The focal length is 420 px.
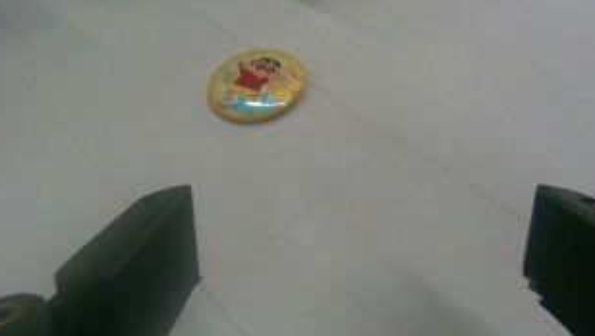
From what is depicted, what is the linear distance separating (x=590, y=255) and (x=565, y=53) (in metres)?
0.153

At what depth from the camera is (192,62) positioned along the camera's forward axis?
8.31 inches

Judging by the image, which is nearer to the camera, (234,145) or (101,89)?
(234,145)

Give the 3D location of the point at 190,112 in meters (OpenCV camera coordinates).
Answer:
(-0.047, -0.024, 0.190)

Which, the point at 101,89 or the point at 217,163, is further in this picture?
the point at 101,89

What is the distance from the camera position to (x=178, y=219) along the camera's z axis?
0.283 feet

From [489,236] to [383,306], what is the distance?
45 millimetres

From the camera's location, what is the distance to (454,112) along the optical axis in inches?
6.85

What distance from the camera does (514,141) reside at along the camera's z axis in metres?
0.162

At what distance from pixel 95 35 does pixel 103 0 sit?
0.115 feet

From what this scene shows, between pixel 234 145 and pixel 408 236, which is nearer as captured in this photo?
pixel 408 236

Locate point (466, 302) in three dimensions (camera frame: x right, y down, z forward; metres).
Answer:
(0.053, 0.042, 0.126)

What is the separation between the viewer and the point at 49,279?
14.6 cm

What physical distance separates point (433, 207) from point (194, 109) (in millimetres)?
112

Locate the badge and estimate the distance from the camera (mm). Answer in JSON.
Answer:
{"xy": [257, 85], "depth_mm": 185}

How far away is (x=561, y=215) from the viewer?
8.1cm

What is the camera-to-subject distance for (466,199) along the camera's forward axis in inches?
5.83

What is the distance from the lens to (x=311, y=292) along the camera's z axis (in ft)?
0.438
